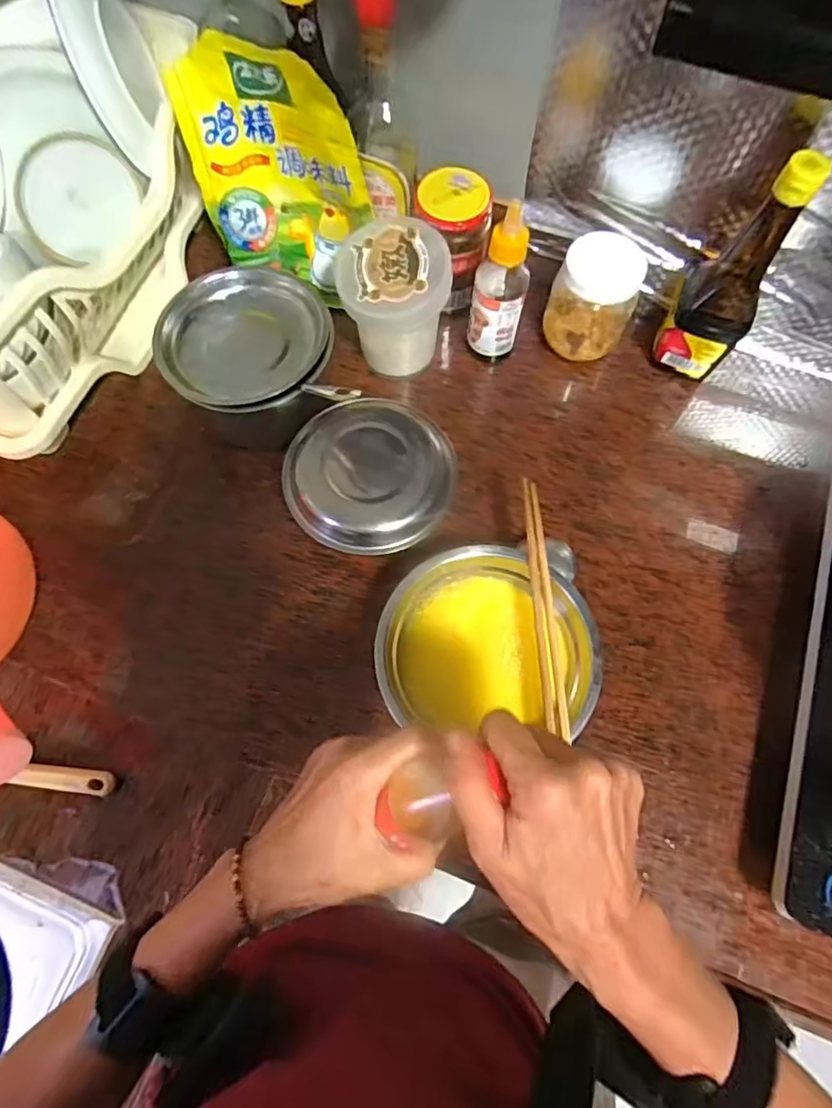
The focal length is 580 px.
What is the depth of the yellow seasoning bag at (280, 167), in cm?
53.9
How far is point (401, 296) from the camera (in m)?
0.516
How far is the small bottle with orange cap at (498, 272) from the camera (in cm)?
54.3
